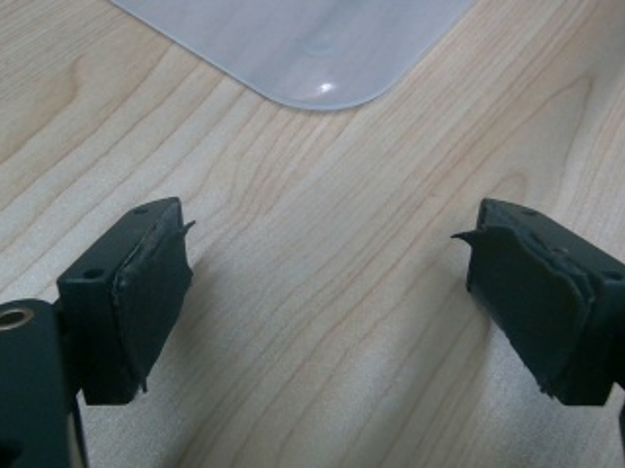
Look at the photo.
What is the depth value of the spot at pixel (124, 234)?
The camera is 7.7 centimeters from the spot at pixel (124, 234).
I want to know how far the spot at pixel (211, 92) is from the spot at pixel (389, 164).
Best guess: 5.8 centimeters.
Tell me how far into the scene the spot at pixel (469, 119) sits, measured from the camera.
Somewhere near 12.9 centimeters.
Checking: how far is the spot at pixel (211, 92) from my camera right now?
That's 12.9 centimeters.
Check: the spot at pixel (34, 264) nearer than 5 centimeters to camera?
No.
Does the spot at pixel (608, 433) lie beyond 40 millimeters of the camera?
Yes.
